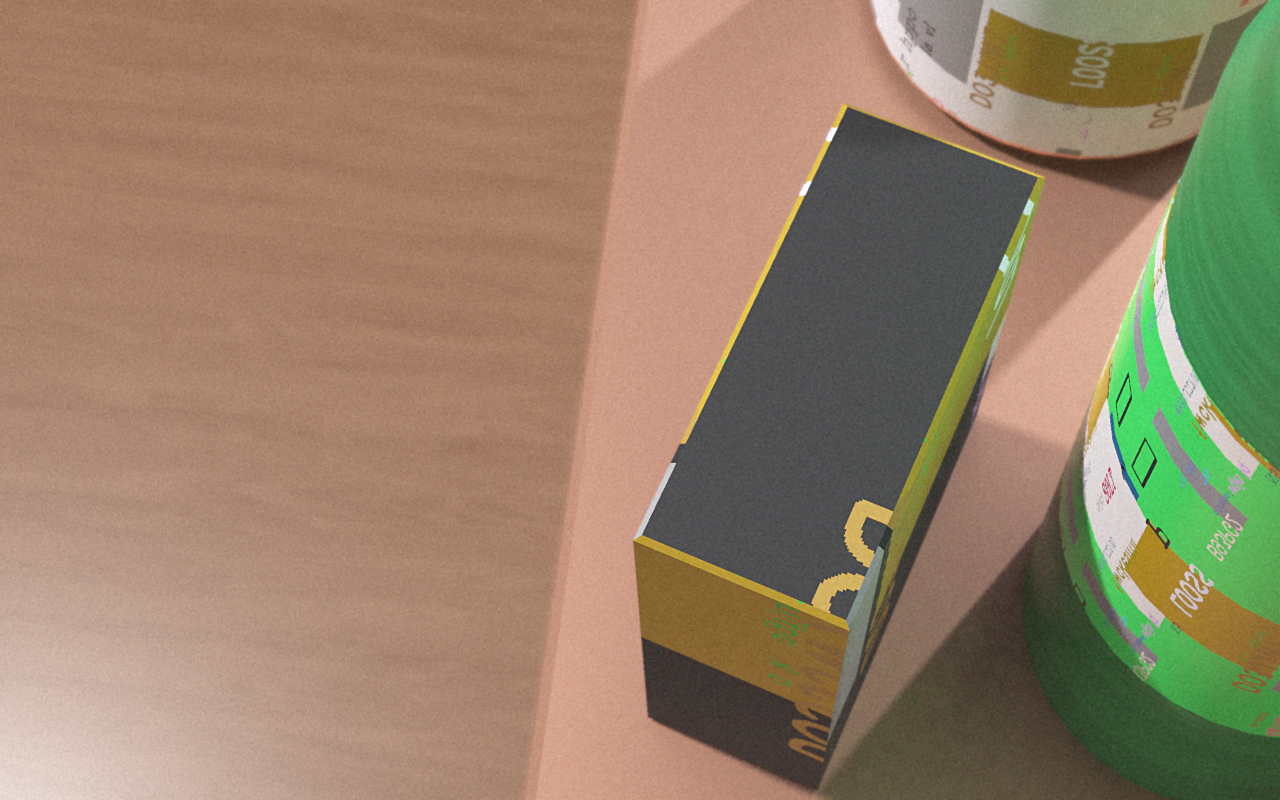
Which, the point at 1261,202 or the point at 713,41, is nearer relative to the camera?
the point at 1261,202

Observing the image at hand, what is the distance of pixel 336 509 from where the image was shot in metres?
1.130

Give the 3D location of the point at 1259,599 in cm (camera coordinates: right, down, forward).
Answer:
(7.1, 2.3, 25.1)

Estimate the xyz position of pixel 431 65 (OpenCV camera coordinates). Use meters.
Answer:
(-0.118, -0.190, 1.238)

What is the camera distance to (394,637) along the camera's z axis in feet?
3.611

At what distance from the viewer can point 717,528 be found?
262mm

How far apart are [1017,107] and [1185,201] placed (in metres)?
0.135

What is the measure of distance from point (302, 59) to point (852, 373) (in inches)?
39.95

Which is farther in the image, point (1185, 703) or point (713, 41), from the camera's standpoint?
point (713, 41)

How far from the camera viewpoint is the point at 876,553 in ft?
0.854

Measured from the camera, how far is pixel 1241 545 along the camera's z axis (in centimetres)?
24.3

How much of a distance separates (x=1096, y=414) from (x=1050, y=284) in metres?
0.089

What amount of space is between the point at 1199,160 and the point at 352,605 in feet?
3.018

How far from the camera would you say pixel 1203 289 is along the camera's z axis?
22.1 centimetres

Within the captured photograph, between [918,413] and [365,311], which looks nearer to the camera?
[918,413]

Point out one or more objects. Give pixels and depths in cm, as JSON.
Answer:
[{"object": "box", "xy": [827, 442], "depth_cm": 26.6}]

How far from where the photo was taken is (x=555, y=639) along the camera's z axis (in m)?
0.340

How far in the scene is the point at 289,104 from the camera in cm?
123.0
